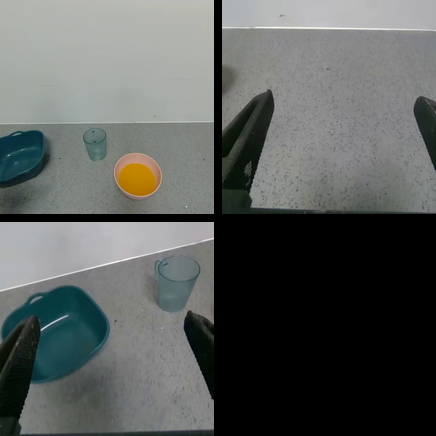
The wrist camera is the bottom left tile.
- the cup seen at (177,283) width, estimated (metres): 0.076
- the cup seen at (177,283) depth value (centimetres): 38.7
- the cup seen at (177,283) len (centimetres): 12.6
